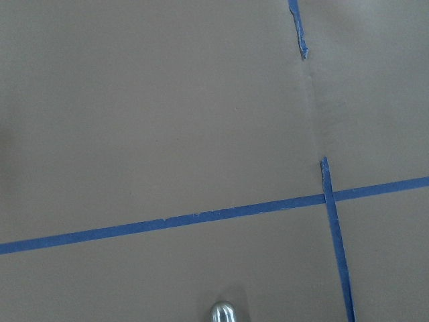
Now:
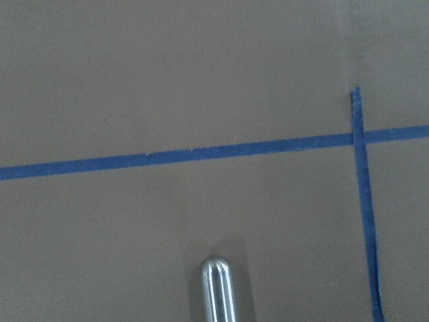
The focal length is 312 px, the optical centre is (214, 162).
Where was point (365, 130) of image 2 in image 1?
[334, 191]
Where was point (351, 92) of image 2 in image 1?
[320, 161]
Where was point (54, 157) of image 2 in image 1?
[90, 226]
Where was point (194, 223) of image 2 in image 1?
[203, 273]
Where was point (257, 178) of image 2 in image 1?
[252, 233]
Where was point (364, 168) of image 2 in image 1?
[336, 221]
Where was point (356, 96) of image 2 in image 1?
[325, 164]
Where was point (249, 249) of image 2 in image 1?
[249, 292]
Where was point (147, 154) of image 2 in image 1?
[164, 219]
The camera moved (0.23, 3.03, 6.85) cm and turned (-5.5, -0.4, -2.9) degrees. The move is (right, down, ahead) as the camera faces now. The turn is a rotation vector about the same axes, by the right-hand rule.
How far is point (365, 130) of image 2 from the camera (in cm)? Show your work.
Match in image 1: (334, 191)
Lens distortion: small
Without the rotation = (334, 191) rotated by (5.5, 0.4, 2.9) degrees = (335, 167)
Disparity in y = 167 - 130 = 37 px
Pixels from centre = 167 - 162 = 5 px
Depth = (focal length · move down - pixels from centre · move ahead) / disparity = (312 · 3.03 - 5 · 6.85) / 37 = (945.36 - 34.25) / 37 = 911.11 / 37 = 24.6 cm
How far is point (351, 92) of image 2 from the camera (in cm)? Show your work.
Match in image 1: (320, 161)
Lens distortion: small
Without the rotation = (320, 161) rotated by (5.5, 0.4, 2.9) degrees = (324, 136)
Disparity in y = 136 - 92 = 44 px
Pixels from centre = 136 - 162 = -26 px
Depth = (focal length · move down - pixels from centre · move ahead) / disparity = (312 · 3.03 - (-26) · 6.85) / 44 = (945.36 - (-178.1)) / 44 = 1123.46 / 44 = 25.5 cm
